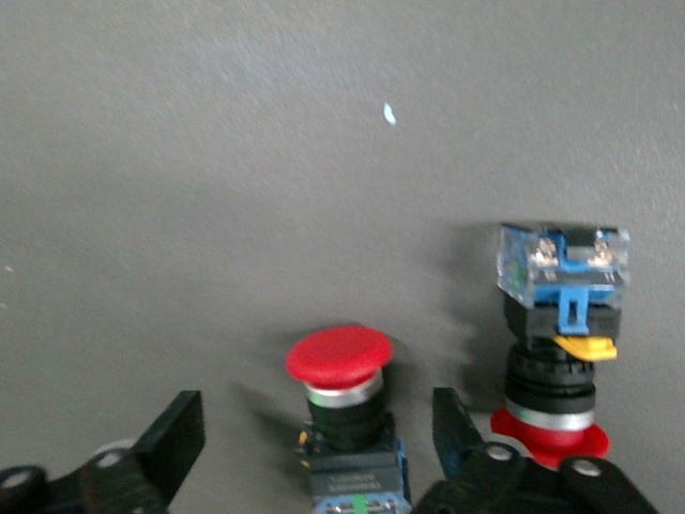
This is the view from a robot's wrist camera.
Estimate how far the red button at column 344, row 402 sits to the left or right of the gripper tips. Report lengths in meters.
Right 0.010 metres
